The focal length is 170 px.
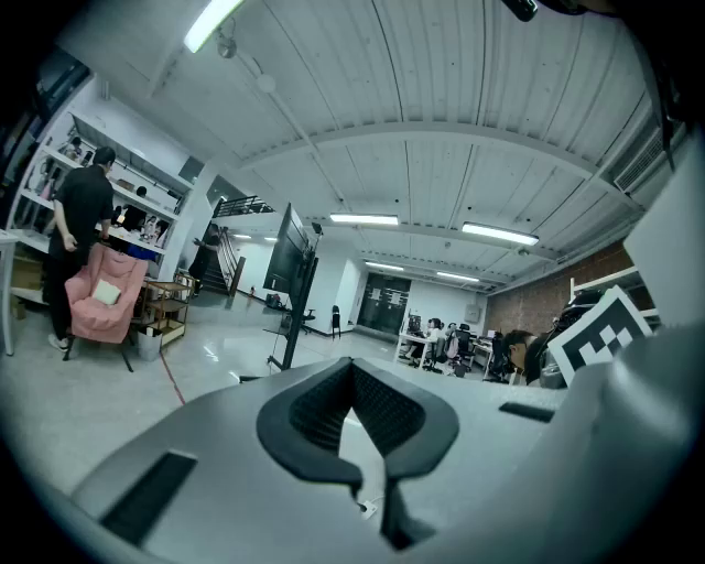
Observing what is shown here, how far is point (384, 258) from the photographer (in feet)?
17.585

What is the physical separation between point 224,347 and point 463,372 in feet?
15.334

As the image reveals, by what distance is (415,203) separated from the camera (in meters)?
2.524

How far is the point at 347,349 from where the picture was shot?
379.9 centimetres

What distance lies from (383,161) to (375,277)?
15.865 feet

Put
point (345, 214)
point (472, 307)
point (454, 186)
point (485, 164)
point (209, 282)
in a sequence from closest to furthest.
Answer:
point (485, 164) → point (454, 186) → point (345, 214) → point (209, 282) → point (472, 307)

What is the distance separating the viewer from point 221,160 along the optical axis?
6.328 feet

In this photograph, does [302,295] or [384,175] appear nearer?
[302,295]

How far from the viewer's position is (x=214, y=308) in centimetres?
252.4

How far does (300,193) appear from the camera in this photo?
3.049m

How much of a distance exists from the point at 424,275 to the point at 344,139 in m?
5.151

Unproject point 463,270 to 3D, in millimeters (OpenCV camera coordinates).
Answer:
(3391, -270, 4480)

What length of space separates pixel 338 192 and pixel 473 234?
2646mm

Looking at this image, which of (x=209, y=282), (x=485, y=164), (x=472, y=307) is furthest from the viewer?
(x=472, y=307)

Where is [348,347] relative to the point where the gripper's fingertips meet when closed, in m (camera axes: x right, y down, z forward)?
(-0.067, 1.688, 3.952)

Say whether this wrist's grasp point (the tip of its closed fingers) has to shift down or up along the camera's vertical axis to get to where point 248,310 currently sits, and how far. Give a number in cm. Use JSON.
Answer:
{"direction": "down", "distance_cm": 68.0}

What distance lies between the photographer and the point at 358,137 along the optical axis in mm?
1420

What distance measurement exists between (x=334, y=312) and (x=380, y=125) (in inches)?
170.62

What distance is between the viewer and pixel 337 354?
329.0 centimetres

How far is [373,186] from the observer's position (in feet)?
7.931

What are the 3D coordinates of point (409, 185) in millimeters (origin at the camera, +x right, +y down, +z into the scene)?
(852, -1375, 2179)

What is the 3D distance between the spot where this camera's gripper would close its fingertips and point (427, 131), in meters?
1.894

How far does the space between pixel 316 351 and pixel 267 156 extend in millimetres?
3431

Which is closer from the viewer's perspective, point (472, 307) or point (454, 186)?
point (454, 186)

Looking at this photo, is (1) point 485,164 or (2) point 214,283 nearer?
(1) point 485,164

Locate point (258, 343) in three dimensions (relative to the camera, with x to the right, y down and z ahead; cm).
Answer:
(-158.1, 109.2, 253.3)

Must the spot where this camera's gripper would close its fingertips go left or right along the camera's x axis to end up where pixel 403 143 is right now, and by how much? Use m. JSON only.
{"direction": "right", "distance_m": 0.591}
